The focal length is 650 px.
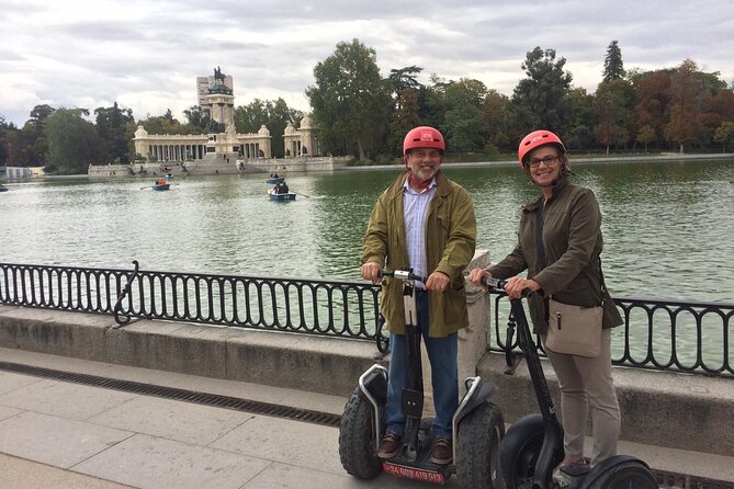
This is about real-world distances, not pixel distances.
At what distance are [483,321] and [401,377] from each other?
4.53 ft

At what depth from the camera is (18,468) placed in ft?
12.5

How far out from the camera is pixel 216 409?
4770 mm

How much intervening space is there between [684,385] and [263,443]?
262 cm

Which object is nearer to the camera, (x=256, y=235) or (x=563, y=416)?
(x=563, y=416)

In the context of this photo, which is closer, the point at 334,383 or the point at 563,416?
the point at 563,416

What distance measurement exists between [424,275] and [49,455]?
262cm

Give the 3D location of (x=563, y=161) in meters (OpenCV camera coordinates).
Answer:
(0.88, -0.37, 2.90)

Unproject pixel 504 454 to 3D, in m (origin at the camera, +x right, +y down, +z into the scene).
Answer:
(0.65, 0.99, 3.05)

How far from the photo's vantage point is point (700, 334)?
412 centimetres

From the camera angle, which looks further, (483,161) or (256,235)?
(483,161)

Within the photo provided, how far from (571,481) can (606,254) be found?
12.9 m

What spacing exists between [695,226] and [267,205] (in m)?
21.9

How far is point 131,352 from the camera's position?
19.4 ft

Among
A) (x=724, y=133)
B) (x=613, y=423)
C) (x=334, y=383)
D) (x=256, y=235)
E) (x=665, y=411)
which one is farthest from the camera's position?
(x=724, y=133)

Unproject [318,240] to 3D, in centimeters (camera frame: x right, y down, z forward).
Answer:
(-148, -12, 1983)

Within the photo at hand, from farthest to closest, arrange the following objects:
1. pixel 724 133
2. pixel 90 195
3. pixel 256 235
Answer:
pixel 724 133, pixel 90 195, pixel 256 235

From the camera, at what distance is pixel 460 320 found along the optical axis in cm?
332

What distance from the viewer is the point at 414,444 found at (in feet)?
11.0

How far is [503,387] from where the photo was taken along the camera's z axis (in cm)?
435

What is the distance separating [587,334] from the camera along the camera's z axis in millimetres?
2752

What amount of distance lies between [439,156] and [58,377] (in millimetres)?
4155

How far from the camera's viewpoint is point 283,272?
590 inches
